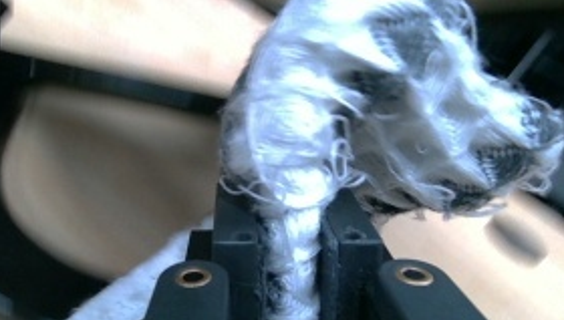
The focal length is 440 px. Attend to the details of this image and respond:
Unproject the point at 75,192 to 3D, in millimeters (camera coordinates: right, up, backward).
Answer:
(-115, -18, -235)

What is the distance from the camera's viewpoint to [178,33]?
45.0 centimetres

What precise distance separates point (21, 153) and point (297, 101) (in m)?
0.22

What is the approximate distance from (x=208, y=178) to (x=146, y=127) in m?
0.06

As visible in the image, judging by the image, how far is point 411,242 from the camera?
0.32 m

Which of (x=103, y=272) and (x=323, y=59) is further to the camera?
(x=103, y=272)

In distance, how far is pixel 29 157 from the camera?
0.24m

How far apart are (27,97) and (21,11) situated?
13.6cm

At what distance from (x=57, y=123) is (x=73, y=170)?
45 mm

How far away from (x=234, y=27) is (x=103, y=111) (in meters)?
0.26

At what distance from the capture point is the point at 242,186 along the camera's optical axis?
8.5cm

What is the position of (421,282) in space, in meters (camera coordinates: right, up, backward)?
(0.022, -0.019, -0.070)

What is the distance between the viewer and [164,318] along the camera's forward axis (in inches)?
2.29

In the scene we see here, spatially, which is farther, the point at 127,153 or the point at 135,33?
the point at 135,33

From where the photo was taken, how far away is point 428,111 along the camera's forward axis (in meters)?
0.09

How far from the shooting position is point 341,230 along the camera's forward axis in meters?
0.08

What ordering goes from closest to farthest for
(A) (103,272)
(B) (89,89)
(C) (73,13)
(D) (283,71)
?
(D) (283,71)
(A) (103,272)
(B) (89,89)
(C) (73,13)

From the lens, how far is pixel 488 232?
1.216ft

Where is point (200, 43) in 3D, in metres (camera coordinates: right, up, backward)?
(-0.085, 0.120, -0.450)

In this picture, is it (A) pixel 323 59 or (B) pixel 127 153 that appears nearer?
(A) pixel 323 59

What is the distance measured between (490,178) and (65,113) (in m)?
0.27

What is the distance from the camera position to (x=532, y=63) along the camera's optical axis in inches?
60.39

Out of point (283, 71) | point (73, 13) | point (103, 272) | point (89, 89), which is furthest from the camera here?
point (73, 13)
